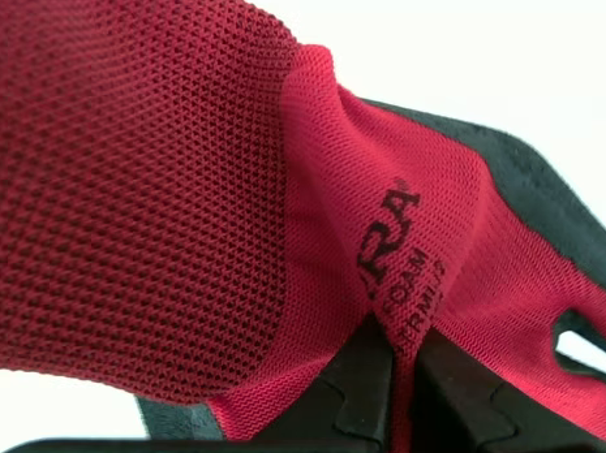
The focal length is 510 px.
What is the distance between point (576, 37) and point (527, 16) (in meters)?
0.028

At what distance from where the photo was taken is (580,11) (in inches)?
10.07

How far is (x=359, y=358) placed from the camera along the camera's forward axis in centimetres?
8.0

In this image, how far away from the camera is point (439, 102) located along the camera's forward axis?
26.8 cm

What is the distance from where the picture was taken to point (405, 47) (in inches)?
10.57

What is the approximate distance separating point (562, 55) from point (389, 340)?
9.34 inches

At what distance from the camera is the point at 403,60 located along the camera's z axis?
0.269 m

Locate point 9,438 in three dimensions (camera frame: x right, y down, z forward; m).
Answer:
(-0.178, 0.129, 0.318)

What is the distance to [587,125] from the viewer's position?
259 mm

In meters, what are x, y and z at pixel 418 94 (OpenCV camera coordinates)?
(0.062, -0.071, 0.269)

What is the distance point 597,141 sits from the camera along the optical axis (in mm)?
258

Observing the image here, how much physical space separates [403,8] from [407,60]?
2.8 centimetres

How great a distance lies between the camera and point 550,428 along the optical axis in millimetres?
57

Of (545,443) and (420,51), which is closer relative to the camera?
(545,443)

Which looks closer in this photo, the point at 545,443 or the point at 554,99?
the point at 545,443

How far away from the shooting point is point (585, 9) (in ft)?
0.838

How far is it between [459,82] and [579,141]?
0.236 feet

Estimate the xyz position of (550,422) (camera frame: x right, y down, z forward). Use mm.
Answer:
(30, 24, 59)

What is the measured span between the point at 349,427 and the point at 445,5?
26.1 centimetres

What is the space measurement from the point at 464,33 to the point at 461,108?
40 mm
